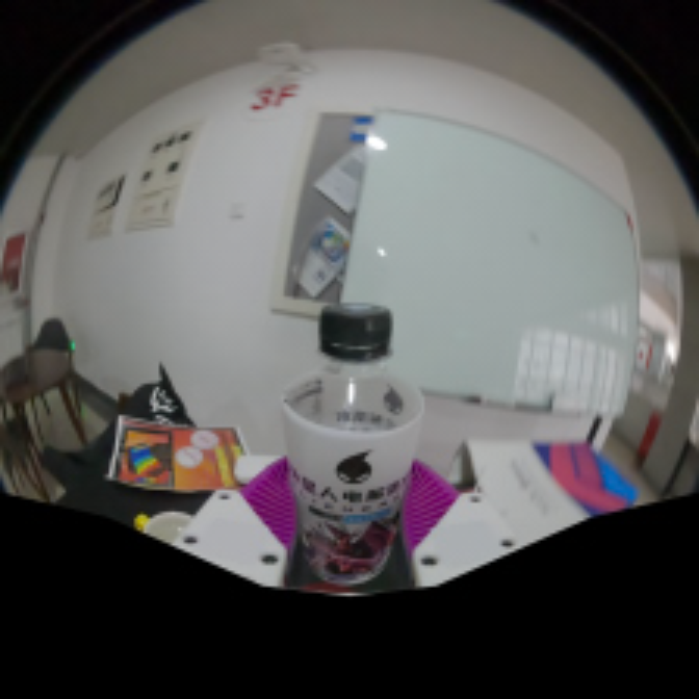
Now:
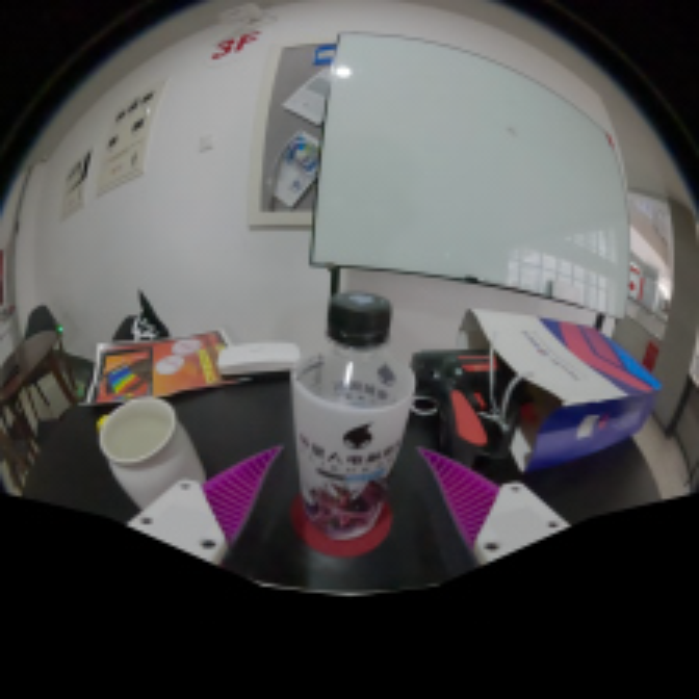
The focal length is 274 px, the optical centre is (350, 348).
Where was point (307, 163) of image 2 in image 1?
[333, 254]
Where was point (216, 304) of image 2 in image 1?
[231, 376]
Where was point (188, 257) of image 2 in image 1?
[209, 324]
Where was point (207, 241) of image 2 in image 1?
[229, 314]
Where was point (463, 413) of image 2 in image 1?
hidden
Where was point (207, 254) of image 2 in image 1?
[227, 326]
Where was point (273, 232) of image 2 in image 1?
[293, 318]
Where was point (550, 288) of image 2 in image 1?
[551, 400]
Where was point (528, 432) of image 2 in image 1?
hidden
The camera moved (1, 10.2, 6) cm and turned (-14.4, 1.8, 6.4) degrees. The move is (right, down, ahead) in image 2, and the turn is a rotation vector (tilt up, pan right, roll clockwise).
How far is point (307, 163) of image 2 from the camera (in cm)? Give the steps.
Same point in image 1: (333, 254)
Lens distortion: too large to triangulate
Depth ≈ 89.6 cm
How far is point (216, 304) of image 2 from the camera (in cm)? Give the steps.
Same point in image 1: (231, 376)
Lens distortion: too large to triangulate
Depth ≈ 120.4 cm
